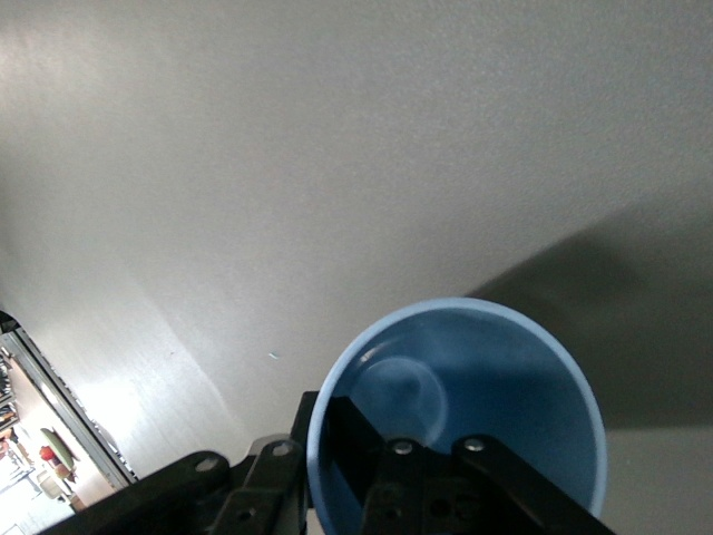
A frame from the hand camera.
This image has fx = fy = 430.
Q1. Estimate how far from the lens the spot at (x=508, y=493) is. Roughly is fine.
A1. About 9 cm

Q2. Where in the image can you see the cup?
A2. (x=501, y=380)

